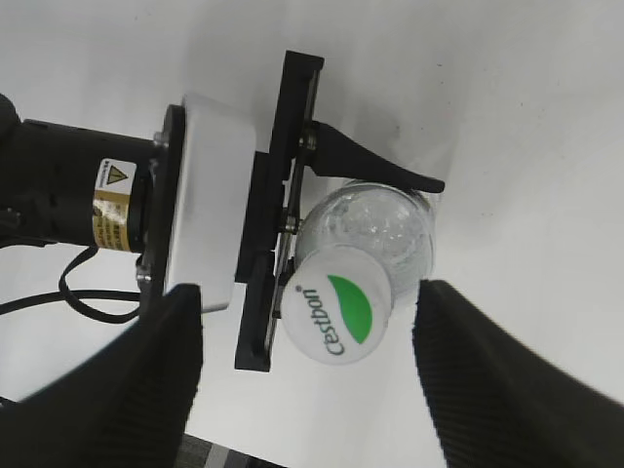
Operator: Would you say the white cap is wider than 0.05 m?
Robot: Nope.
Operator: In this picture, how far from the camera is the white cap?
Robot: 0.126 m.
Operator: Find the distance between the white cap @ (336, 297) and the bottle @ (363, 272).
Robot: 0.010 m.
